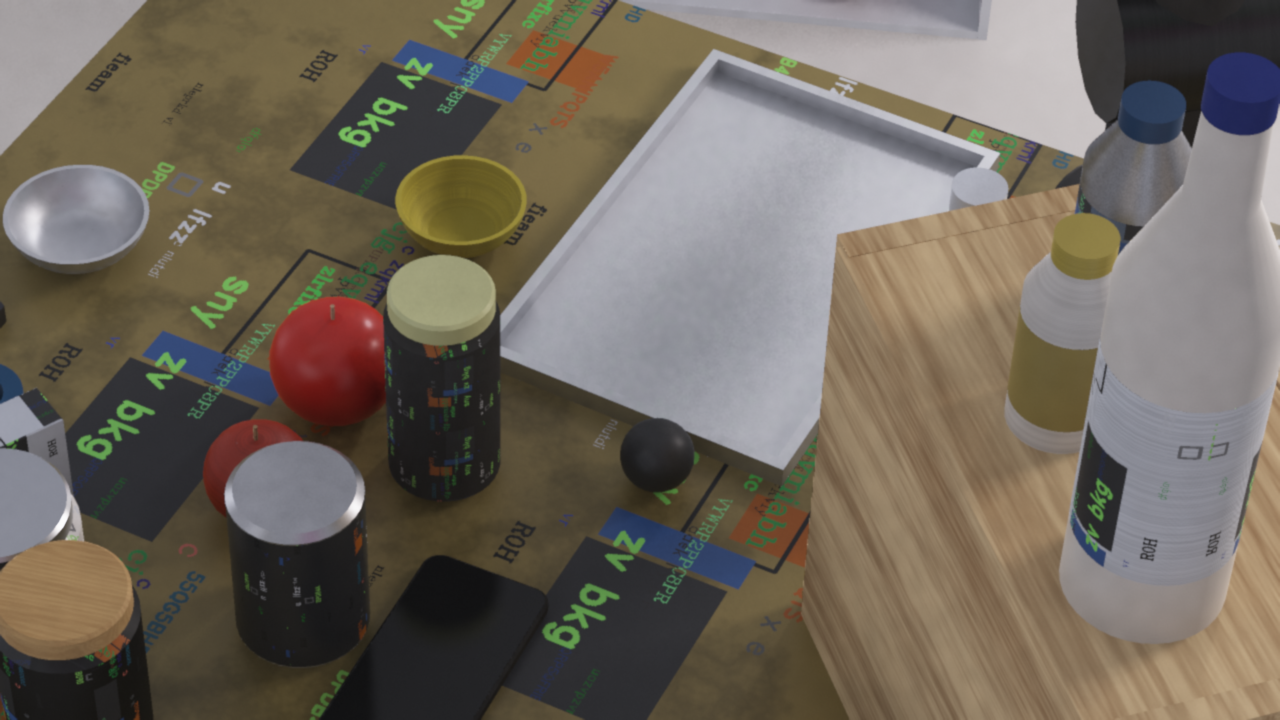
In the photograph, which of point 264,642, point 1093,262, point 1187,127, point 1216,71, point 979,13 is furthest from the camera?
point 979,13

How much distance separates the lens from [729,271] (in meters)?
2.080

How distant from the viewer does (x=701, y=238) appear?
6.888 feet

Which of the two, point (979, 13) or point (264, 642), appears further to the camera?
point (979, 13)

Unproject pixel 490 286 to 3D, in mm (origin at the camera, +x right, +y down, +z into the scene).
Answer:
(-82, -40, 1865)

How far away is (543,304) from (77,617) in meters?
0.430

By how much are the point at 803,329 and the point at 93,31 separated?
164.7cm

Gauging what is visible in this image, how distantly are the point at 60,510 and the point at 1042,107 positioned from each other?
1856 millimetres

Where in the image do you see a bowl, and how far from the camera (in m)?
(76, 218), 2.095 m

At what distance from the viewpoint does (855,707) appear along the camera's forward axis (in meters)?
1.828

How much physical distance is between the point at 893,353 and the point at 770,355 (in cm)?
39.1

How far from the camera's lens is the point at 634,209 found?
211.6cm

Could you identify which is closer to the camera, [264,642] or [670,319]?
[264,642]

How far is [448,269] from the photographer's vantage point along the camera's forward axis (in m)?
1.873

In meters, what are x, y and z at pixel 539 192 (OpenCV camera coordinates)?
(-0.063, -0.105, 2.129)

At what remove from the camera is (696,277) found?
6.808ft

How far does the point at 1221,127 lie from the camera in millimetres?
1333

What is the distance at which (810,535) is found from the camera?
1.844 m

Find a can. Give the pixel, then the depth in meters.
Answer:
(298,553), 1.785 meters
